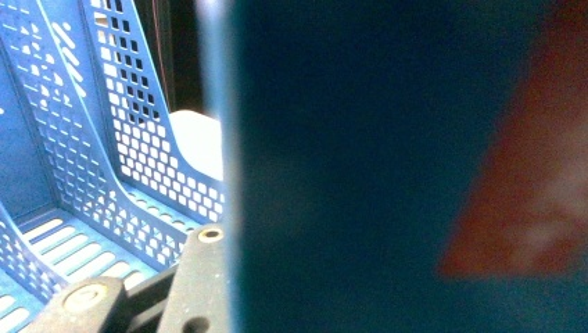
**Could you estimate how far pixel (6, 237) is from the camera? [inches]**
9.8 in.

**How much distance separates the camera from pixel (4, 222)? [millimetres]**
231 mm.

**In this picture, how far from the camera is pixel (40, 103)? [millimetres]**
301 mm.

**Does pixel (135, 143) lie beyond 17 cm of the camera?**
Yes.

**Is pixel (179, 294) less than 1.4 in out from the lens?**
No.

